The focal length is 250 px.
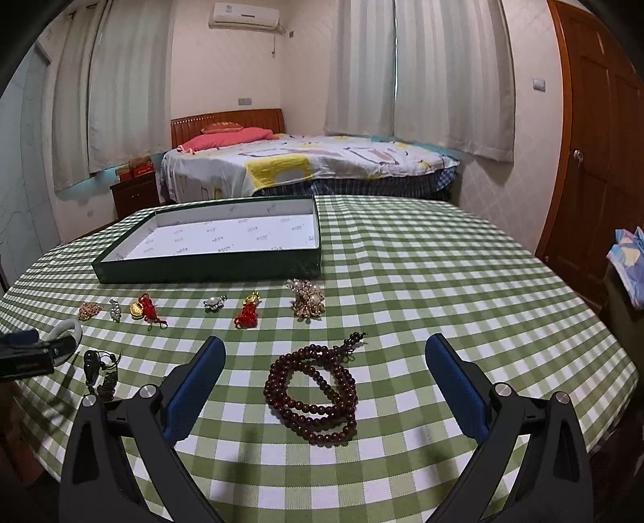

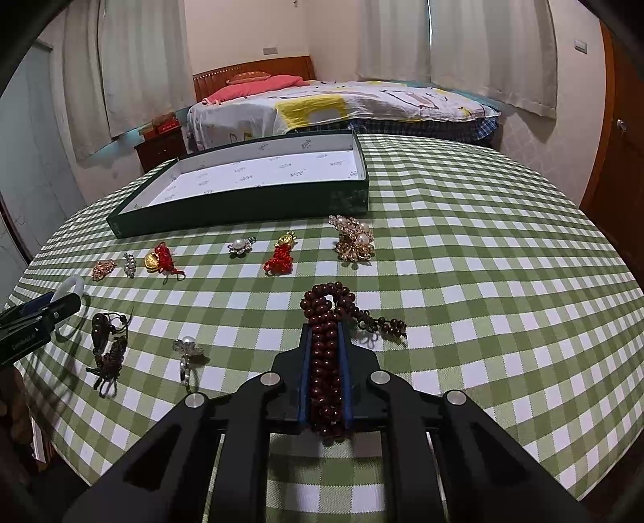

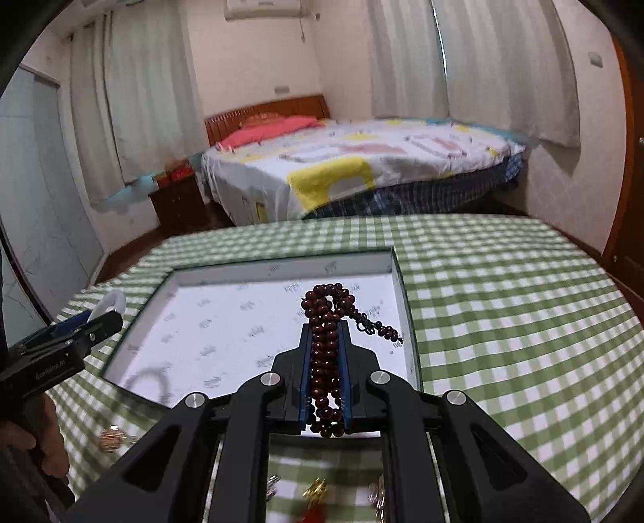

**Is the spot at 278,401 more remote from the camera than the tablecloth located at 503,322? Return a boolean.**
False

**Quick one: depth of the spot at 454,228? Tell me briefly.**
Estimated at 392 mm.

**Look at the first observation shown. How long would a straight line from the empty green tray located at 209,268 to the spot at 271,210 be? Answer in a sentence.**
I get 210 mm.

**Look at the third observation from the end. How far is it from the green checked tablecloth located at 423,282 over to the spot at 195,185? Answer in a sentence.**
It's about 1132 mm.

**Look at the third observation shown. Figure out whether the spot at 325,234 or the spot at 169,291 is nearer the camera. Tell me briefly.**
Should be the spot at 169,291.

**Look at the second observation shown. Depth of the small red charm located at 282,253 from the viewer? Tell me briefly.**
Around 177 mm.

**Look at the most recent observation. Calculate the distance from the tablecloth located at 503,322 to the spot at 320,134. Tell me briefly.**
Straight line: 1382 mm.

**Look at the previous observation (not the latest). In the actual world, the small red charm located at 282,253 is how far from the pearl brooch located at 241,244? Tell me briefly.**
Best guess: 44 mm.

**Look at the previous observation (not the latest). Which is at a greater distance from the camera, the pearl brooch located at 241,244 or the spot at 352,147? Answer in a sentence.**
The more distant is the spot at 352,147.

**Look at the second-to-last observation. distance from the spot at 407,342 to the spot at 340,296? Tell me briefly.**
Somewhere around 47 mm.

